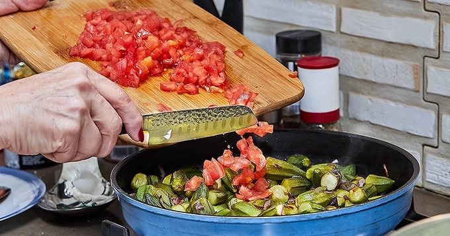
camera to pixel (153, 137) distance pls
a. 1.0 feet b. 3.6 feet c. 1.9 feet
b
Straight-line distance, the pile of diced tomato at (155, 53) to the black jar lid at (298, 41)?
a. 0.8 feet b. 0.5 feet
a
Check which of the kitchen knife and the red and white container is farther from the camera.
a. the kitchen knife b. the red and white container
b
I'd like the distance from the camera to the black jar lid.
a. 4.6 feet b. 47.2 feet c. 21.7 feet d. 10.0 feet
a
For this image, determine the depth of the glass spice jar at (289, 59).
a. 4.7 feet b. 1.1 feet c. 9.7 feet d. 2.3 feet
a
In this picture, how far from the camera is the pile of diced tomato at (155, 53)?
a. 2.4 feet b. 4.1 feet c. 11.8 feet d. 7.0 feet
b
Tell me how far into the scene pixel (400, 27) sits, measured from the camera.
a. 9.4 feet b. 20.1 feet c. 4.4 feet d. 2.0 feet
c
